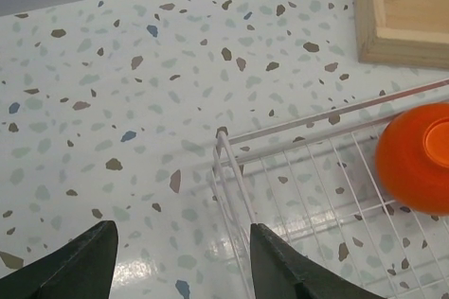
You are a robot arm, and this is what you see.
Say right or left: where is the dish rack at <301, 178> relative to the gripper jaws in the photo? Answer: Right
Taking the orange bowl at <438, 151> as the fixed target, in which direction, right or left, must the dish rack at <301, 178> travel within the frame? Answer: Right
